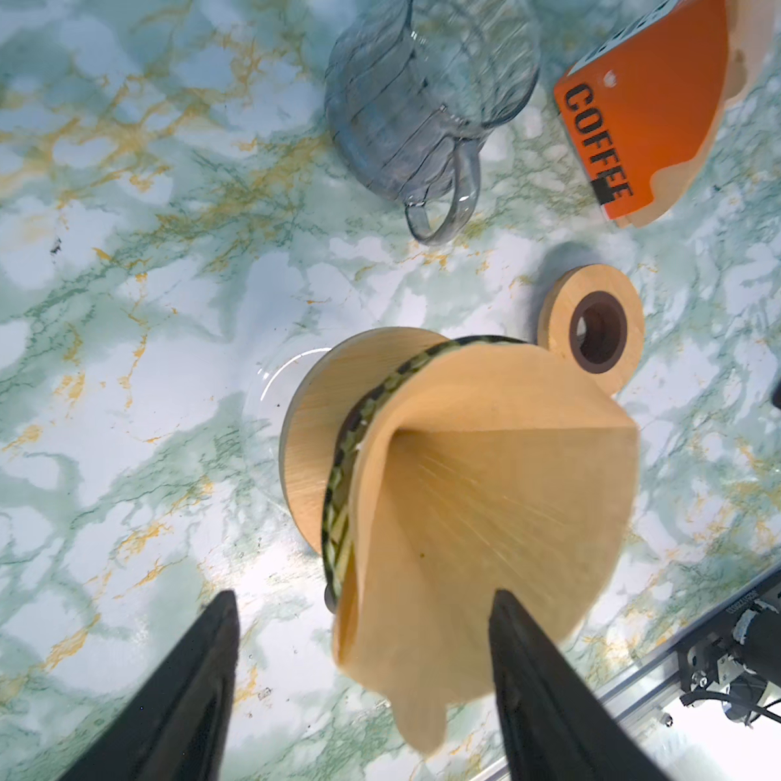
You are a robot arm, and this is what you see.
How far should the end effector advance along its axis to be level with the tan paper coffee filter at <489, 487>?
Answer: Around 64 mm.
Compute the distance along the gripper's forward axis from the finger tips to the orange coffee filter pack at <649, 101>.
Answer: Around 268 mm.
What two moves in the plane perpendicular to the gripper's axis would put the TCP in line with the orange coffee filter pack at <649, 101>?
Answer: 195 mm right / 101 mm up.
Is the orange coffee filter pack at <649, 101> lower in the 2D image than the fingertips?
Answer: No.
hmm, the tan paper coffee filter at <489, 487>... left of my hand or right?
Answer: Right.
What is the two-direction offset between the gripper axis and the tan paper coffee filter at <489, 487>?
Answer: 49 mm right / 24 mm down.
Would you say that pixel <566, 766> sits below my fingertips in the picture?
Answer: Yes.
